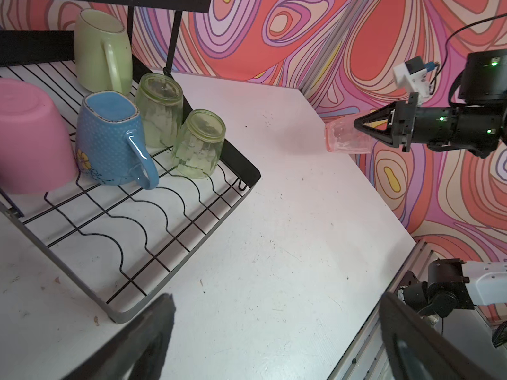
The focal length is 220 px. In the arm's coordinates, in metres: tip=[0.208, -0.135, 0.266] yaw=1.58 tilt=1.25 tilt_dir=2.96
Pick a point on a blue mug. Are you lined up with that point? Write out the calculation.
Blue mug: at (113, 157)
Where the gripper would land if lowered straight down: (171, 363)
Offset right in the image: about -0.142 m
Offset up in the image: about 0.188 m
Image right, in the arm's axes = (cos(yaw), sin(yaw)) = (cos(1.58), sin(1.58)) = (-0.009, 1.000)
Image up, in the arm's axes = (-sin(yaw), cos(yaw)) = (-1.000, -0.009)
Move = offset right * image right + offset up * image up = -0.142 * (-0.009, 1.000) + 0.188 * (-1.000, -0.009) = (-0.187, -0.144) m
Target = tip + move = (0.208, -0.135) + (-0.187, -0.144) = (0.021, -0.279) m
Length of the move = sqrt((-0.187)^2 + (-0.144)^2) = 0.236 m
Lined up (within 0.02 m)? 0.236 >= 0.02, so no
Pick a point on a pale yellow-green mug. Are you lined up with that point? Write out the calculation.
Pale yellow-green mug: at (102, 47)
Where the gripper would land if lowered straight down: (171, 363)
Offset right in the image: about -0.227 m
Offset up in the image: about 0.352 m
Image right, in the arm's axes = (cos(yaw), sin(yaw)) = (cos(1.58), sin(1.58)) = (-0.009, 1.000)
Image up, in the arm's axes = (-sin(yaw), cos(yaw)) = (-1.000, -0.009)
Move = offset right * image right + offset up * image up = -0.227 * (-0.009, 1.000) + 0.352 * (-1.000, -0.009) = (-0.350, -0.230) m
Target = tip + move = (0.208, -0.135) + (-0.350, -0.230) = (-0.142, -0.365) m
Length of the move = sqrt((-0.350)^2 + (-0.230)^2) = 0.419 m
Lined up (within 0.02 m)? 0.419 >= 0.02, so no
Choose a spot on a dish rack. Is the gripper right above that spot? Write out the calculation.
Dish rack: at (119, 236)
Where the gripper would land if lowered straight down: (171, 363)
Offset right in the image: about -0.106 m
Offset up in the image: about 0.122 m
Image right, in the arm's axes = (cos(yaw), sin(yaw)) = (cos(1.58), sin(1.58)) = (-0.009, 1.000)
Image up, in the arm's axes = (-sin(yaw), cos(yaw)) = (-1.000, -0.009)
Move = offset right * image right + offset up * image up = -0.106 * (-0.009, 1.000) + 0.122 * (-1.000, -0.009) = (-0.121, -0.107) m
Target = tip + move = (0.208, -0.135) + (-0.121, -0.107) = (0.087, -0.242) m
Length of the move = sqrt((-0.121)^2 + (-0.107)^2) = 0.162 m
Lined up (within 0.02 m)? 0.162 >= 0.02, so no
